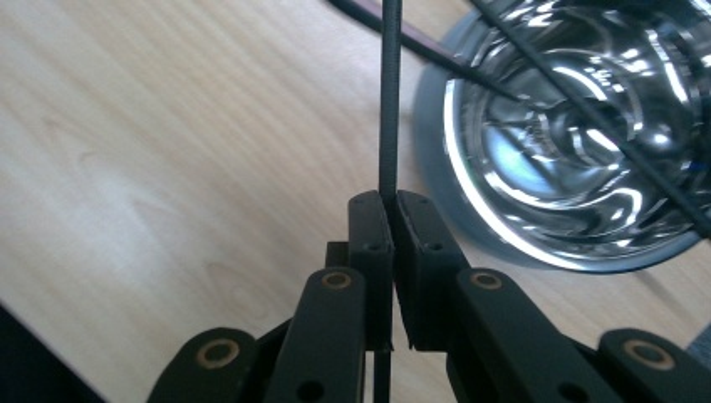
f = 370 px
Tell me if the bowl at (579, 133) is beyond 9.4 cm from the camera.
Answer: Yes.
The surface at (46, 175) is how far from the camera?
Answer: About 21.3 cm.
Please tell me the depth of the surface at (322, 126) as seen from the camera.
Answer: About 20.8 cm.
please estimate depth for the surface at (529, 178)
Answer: About 20.1 cm.
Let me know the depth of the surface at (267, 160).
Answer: About 21.0 cm.
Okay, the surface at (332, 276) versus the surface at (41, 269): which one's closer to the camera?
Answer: The surface at (332, 276).
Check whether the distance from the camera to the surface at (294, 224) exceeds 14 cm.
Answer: Yes.
